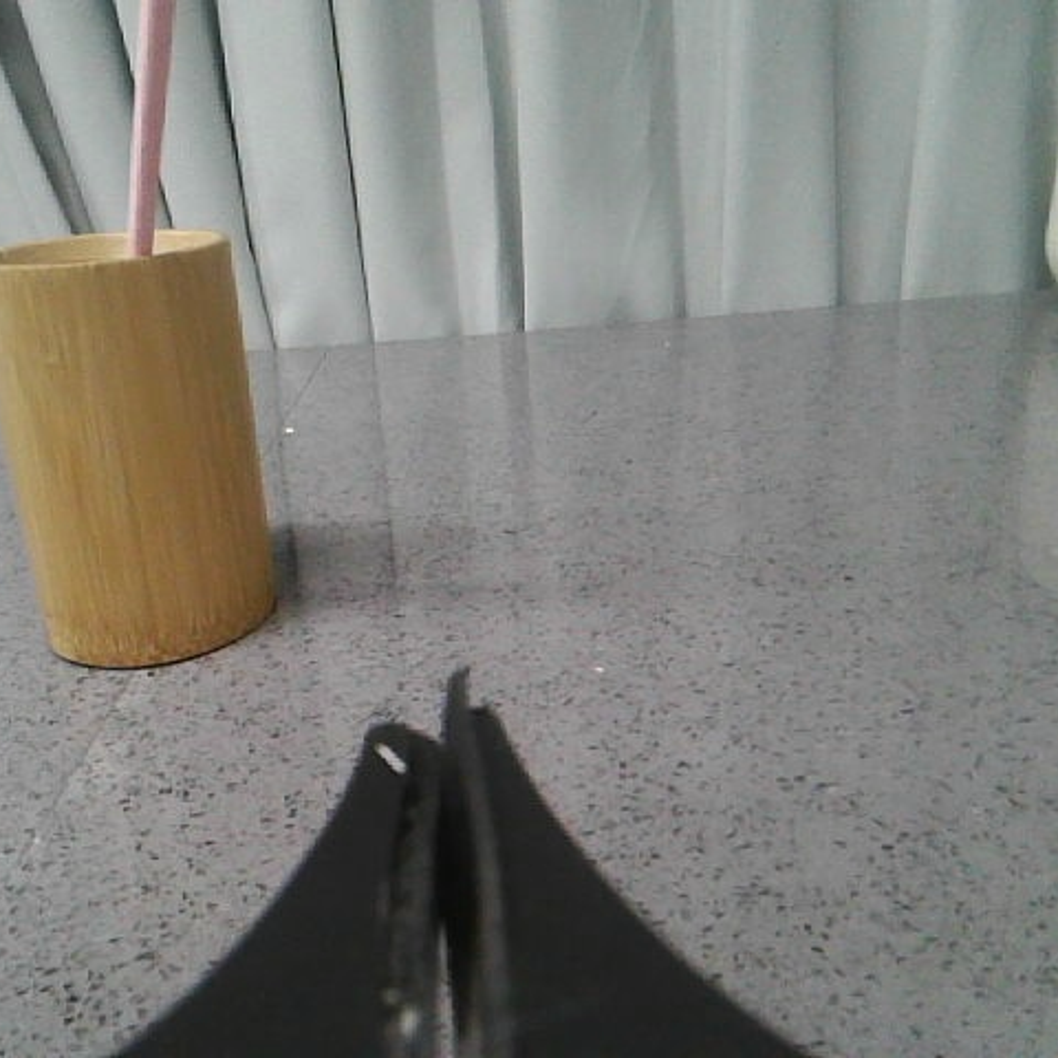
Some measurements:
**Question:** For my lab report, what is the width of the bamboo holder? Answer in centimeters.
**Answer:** roughly 7.7cm

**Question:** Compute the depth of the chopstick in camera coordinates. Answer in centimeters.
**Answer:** Approximately 29.2cm.

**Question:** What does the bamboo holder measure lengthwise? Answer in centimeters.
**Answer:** Maybe 14.8cm.

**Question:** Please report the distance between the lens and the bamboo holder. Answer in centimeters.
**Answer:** That's 32.7cm.

